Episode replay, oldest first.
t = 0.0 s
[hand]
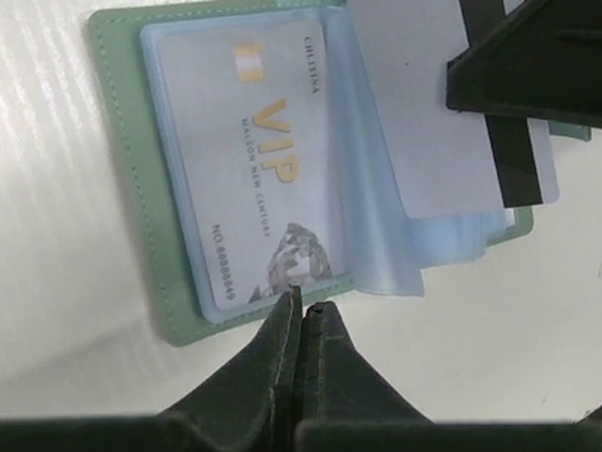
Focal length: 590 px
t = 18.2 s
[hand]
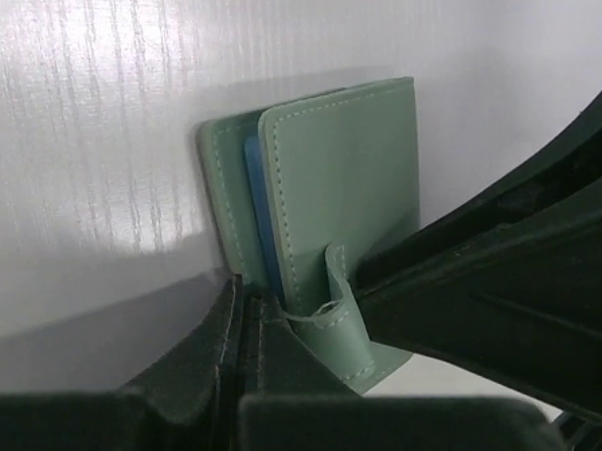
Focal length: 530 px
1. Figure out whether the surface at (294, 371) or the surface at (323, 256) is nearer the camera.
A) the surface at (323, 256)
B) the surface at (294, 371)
B) the surface at (294, 371)
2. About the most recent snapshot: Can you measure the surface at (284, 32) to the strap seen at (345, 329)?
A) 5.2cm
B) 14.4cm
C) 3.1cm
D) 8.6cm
D) 8.6cm
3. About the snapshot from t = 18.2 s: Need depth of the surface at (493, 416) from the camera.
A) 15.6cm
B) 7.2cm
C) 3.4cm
C) 3.4cm
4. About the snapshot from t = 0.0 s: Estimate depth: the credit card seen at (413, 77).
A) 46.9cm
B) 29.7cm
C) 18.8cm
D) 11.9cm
C) 18.8cm
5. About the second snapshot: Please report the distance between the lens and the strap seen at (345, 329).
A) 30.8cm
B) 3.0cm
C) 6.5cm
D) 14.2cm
D) 14.2cm
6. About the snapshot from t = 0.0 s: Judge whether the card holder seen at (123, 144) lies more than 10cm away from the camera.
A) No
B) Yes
B) Yes
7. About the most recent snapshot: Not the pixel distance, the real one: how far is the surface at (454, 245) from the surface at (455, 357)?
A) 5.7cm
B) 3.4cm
B) 3.4cm
